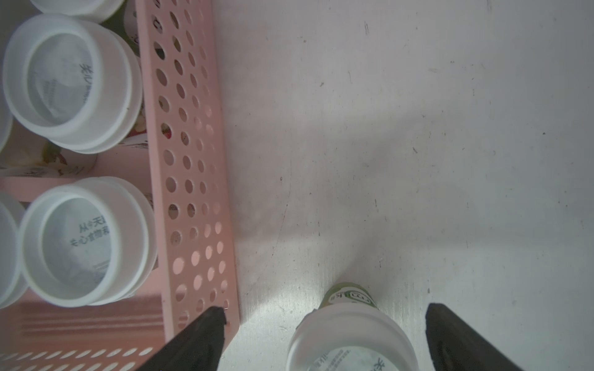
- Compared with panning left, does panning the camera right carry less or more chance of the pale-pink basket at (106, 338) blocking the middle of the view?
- Less
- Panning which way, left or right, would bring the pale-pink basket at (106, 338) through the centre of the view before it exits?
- Left
